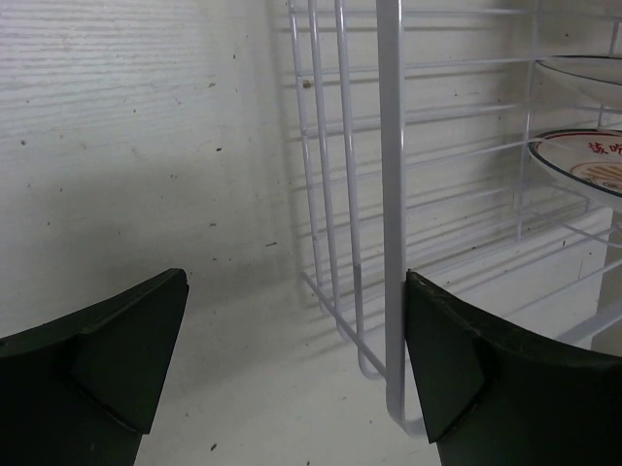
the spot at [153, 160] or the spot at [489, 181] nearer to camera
The spot at [153, 160].
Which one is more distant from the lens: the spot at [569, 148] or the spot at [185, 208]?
The spot at [569, 148] is further away.
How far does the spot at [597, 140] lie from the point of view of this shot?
About 292mm.
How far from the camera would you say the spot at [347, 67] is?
224mm or so.
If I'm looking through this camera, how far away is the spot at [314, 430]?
Somewhere near 293mm.
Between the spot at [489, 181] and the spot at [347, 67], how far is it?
Looks like 168mm.
